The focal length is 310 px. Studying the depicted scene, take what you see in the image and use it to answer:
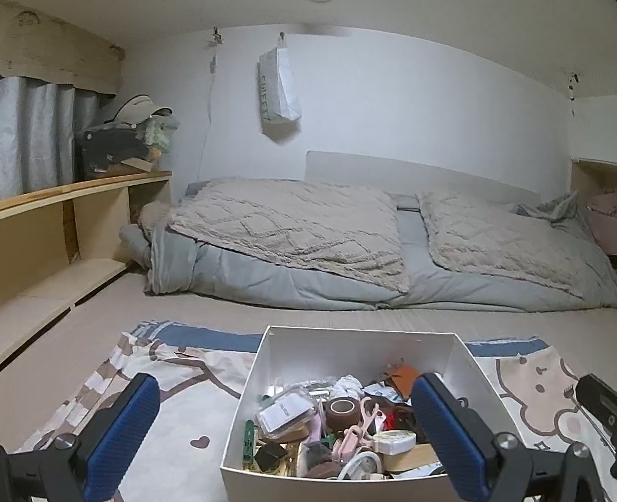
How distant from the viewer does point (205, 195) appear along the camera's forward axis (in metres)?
0.906

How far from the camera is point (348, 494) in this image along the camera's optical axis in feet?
0.635

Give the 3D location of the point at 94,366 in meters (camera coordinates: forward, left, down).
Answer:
(0.412, 0.375, 0.193)

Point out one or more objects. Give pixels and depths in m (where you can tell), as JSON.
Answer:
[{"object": "wooden shelf", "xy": [13, 257]}, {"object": "pink clip", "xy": [358, 434], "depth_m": 0.296}, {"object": "patterned cloth", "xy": [182, 451], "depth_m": 0.297}, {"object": "white cardboard box", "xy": [326, 352], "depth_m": 0.443}, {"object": "brown tape roll", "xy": [343, 409], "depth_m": 0.328}]

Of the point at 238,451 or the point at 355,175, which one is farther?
the point at 355,175

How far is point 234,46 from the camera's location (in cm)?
100.6

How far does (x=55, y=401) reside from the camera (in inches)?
12.04

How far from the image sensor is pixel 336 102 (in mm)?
1084

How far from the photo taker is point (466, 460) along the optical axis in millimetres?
61

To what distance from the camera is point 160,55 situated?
99.9 centimetres

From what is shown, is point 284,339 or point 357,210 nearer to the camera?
point 284,339

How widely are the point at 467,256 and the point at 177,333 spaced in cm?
82.4

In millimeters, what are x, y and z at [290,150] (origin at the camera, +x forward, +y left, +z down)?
(1136, 62, -386)

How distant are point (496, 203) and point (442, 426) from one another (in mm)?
1342

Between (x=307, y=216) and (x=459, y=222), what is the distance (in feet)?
1.644

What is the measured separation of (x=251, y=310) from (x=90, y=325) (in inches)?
15.43

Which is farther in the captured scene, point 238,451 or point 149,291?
point 149,291

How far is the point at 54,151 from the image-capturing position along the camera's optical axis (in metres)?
0.742
